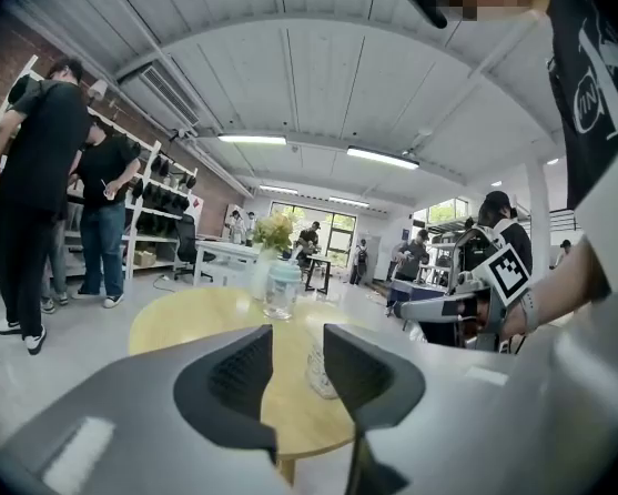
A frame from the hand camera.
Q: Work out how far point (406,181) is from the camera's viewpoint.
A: 3.562 metres.
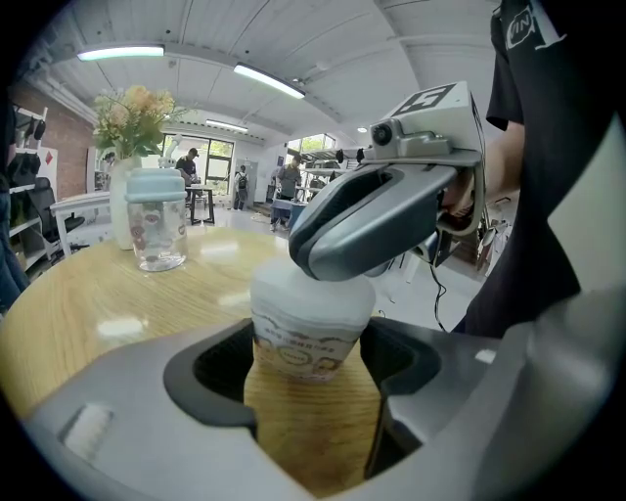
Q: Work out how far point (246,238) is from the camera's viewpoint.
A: 0.374 metres.
